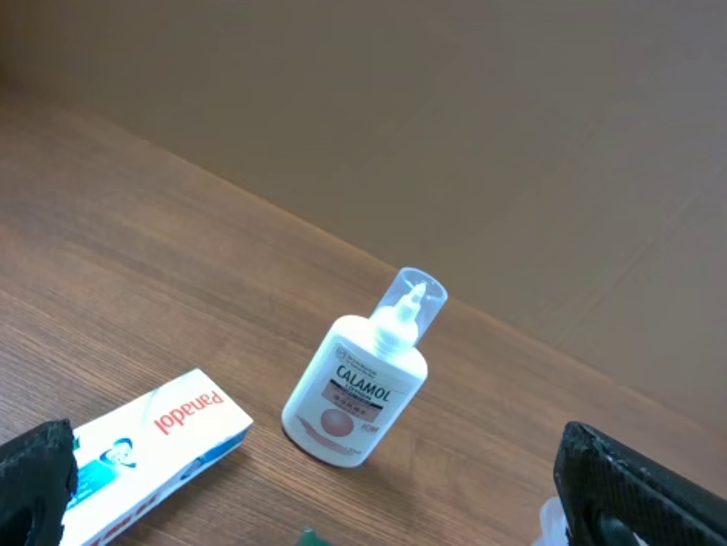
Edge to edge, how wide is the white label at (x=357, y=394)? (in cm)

5.0

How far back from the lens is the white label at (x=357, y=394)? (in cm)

29.2

